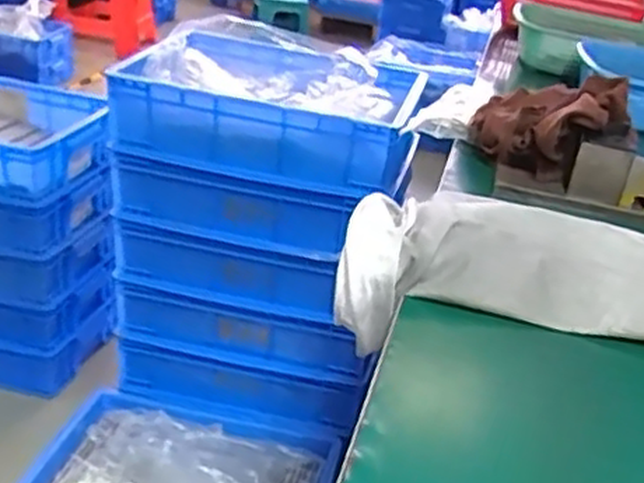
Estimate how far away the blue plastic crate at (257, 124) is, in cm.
115.7
